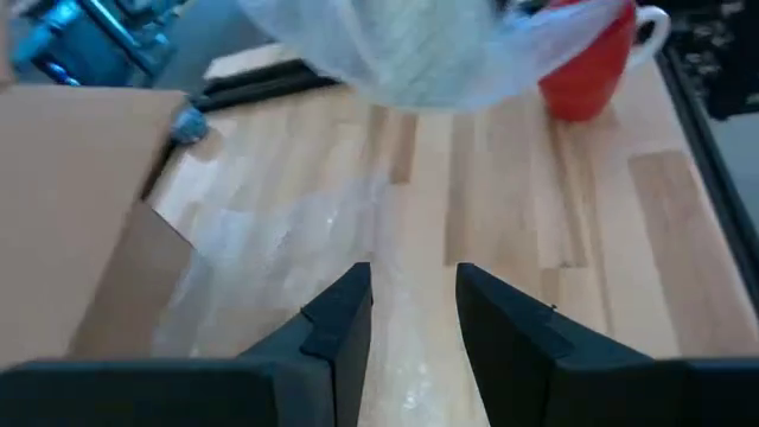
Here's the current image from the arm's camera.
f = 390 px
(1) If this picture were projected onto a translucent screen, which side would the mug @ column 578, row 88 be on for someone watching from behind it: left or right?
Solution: Left.
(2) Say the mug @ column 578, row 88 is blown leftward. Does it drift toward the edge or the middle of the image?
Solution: The middle.
